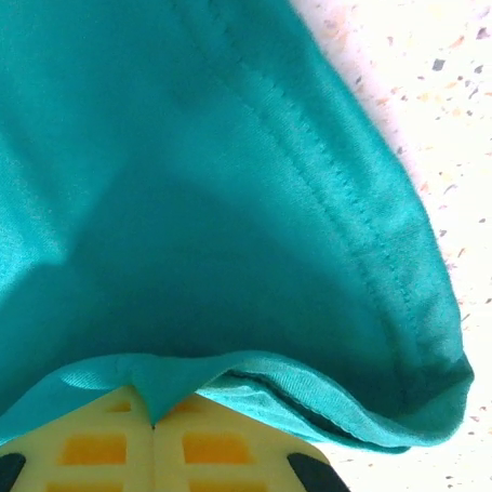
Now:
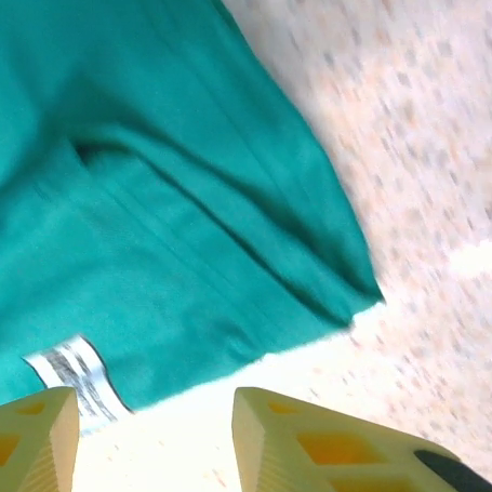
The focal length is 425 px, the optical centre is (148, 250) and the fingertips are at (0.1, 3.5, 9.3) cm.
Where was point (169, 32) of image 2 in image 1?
[222, 52]
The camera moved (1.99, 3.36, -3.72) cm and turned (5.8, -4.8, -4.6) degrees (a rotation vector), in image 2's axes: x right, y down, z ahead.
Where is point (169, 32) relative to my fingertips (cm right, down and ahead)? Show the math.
Same point in image 1: (222, 52)
Lens distortion: small
With the camera's turn undone = (222, 52) rotated by (-5.8, 4.8, 4.6) degrees = (269, 107)
Disparity in x = 269 - 169 = 100 px
Pixels from centre = 269 - 148 = 121 px
Depth = (focal length * move right - pixels from centre * move ahead) / disparity = (425 * 1.99 - 121 * (-3.72)) / 100 = (845.75 - (-450.12)) / 100 = 1295.87 / 100 = 13.0 cm
Right of the camera = (x - centre x) * depth / focal length = (169 - 148) * 13.0 / 425 = 0.6 cm
Down from the camera = (y - centre y) * depth / focal length = (32 - 250) * 13.0 / 425 = -6.7 cm
From the fingertips = (right, down, depth) - fingertips = (0.6, -6.7, 13.0) - (0.1, 3.5, 9.3) = (0.5, -10.2, 3.7) cm
Would the fingertips close on that exact spot? no
